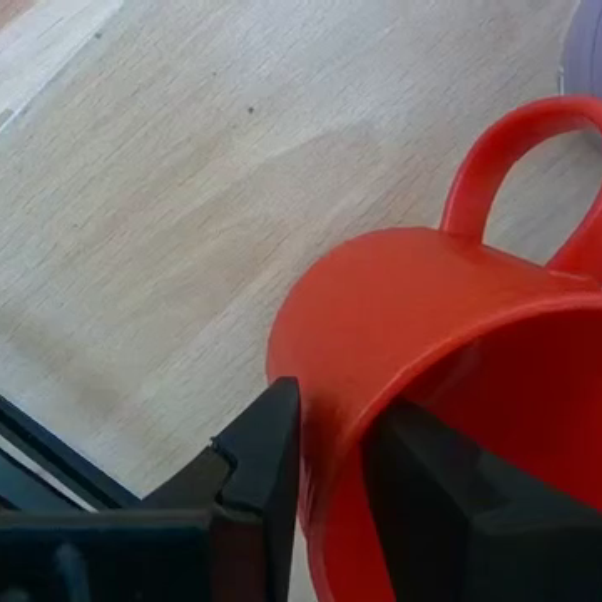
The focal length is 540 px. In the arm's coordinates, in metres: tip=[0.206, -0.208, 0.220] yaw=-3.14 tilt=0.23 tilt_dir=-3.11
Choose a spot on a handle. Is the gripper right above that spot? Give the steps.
Handle: at (559, 168)
Spot straight below the gripper: (262, 292)
Error right in the picture ≈ 0.098 m
Error up in the picture ≈ 0.038 m
Picture right, in the arm's axes = (cos(yaw), sin(yaw)) = (cos(-3.14), sin(-3.14)) = (-1.000, -0.002)
Picture up, in the arm's axes = (-sin(yaw), cos(yaw)) = (0.002, -1.000)
Move = error right × picture right + error up × picture up = 0.098 × (-1.000, -0.002) + 0.038 × (0.002, -1.000) = (-0.098, -0.038) m
Goal = tip + move = (0.206, -0.208) + (-0.098, -0.038) = (0.108, -0.246) m
Length of the move = √((-0.098)² + (-0.038)²) = 0.105 m
Lined up (within 0.02 m)? 0.105 ≥ 0.02, so no
